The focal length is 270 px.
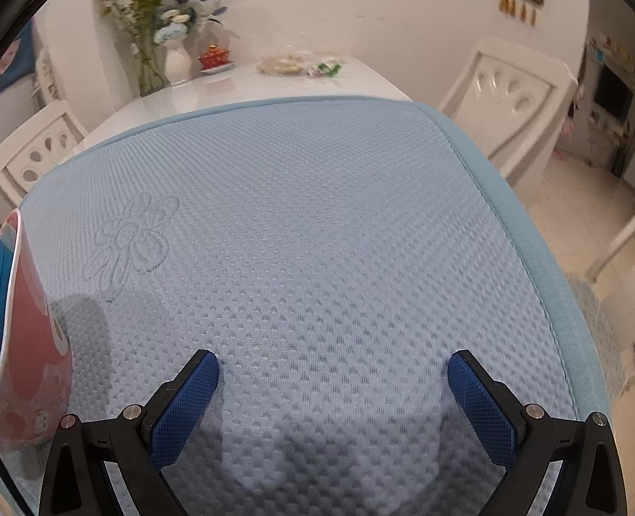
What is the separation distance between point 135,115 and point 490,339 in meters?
0.727

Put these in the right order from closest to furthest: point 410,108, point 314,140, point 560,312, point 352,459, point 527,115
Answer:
point 352,459, point 560,312, point 314,140, point 410,108, point 527,115

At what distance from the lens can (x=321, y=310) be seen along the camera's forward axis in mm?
120

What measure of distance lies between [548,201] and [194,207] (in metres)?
2.202

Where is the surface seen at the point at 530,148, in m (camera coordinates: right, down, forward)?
(0.392, -0.214, 0.360)

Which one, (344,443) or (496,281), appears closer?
(344,443)

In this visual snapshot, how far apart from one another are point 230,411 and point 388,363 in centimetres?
6.8

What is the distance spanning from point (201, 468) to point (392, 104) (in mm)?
381

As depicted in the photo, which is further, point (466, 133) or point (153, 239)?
point (466, 133)

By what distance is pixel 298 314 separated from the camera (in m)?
0.119

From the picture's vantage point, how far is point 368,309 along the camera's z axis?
4.70 inches

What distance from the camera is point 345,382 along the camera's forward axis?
0.323 feet

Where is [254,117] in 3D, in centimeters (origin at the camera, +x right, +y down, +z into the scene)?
(-7.4, -16.3, 27.9)

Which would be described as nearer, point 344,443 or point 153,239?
point 344,443

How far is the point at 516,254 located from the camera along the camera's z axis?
0.443 ft

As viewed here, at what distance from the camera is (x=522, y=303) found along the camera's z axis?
0.113m

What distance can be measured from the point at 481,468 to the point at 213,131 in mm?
350

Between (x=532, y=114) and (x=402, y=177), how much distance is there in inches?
17.71

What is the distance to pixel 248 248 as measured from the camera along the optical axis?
0.147 m

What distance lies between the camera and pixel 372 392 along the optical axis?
3.73 inches

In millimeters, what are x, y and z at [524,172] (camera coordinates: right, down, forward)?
(405, -179, 403)

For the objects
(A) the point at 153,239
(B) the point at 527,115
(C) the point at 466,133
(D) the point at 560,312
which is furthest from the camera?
(C) the point at 466,133

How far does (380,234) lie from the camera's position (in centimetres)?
14.9
